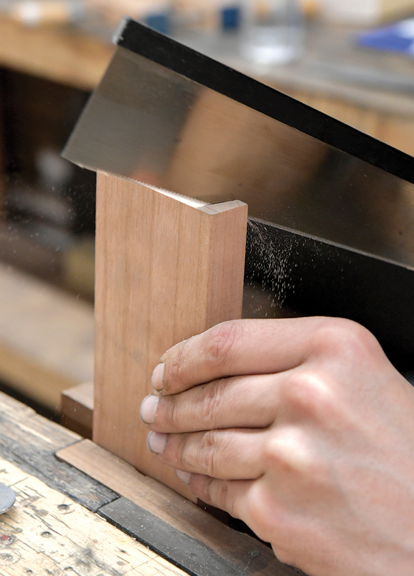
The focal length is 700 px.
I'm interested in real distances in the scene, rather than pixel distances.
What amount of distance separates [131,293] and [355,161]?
17 centimetres

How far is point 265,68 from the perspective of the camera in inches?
55.0

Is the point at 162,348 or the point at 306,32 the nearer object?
the point at 162,348

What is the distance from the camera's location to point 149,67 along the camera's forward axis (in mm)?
448

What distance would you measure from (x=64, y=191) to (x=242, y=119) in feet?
1.34

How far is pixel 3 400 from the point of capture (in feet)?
1.85

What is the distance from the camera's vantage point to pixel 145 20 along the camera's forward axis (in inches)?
59.6

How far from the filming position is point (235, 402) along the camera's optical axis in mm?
396

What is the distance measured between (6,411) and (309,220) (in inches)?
10.9

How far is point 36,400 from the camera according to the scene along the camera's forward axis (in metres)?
1.14

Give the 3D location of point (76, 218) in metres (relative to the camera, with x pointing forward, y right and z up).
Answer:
(0.68, -0.13, 0.07)

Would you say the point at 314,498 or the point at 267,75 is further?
the point at 267,75

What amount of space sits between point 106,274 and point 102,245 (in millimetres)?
21

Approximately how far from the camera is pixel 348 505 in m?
0.36

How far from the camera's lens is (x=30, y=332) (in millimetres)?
1284

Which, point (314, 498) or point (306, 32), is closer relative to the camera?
point (314, 498)

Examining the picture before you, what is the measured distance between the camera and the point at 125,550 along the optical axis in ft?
1.35

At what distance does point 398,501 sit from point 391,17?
168cm

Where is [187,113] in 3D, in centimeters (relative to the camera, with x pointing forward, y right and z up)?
(46, -1, 11)

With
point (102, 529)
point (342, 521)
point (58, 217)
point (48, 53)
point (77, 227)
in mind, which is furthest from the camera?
point (48, 53)

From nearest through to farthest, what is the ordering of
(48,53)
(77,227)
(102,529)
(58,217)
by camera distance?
(102,529) → (77,227) → (58,217) → (48,53)

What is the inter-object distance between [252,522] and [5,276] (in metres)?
1.15

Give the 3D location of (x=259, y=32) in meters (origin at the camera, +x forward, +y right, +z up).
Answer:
(1.52, 0.11, 0.55)
